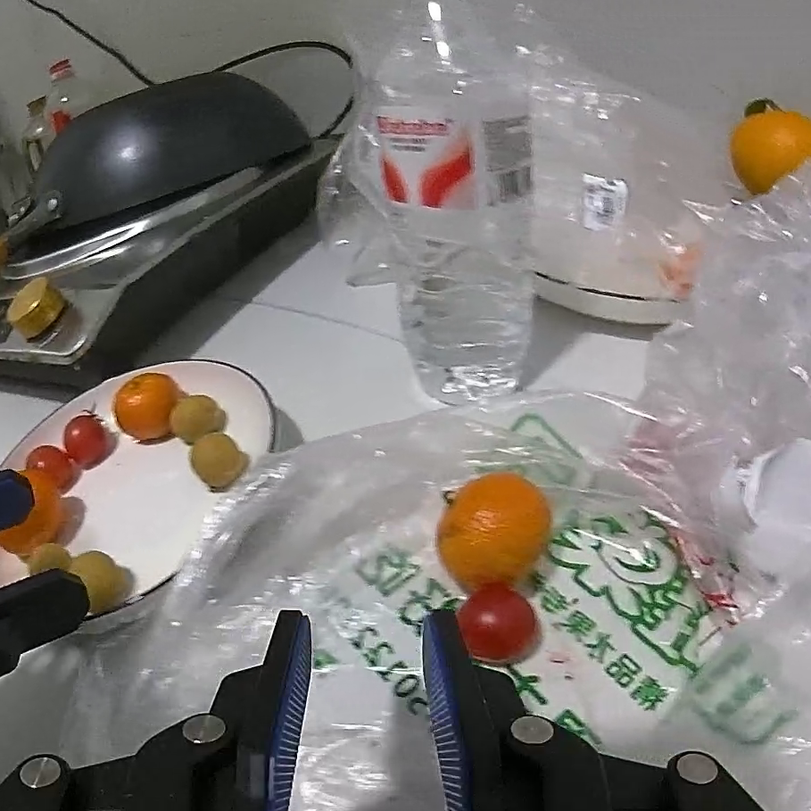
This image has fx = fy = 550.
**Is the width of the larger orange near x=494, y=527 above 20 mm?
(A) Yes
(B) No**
A

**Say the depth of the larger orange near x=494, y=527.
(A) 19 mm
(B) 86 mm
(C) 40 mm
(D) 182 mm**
D

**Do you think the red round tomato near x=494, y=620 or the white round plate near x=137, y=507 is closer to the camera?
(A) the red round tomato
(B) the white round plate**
A

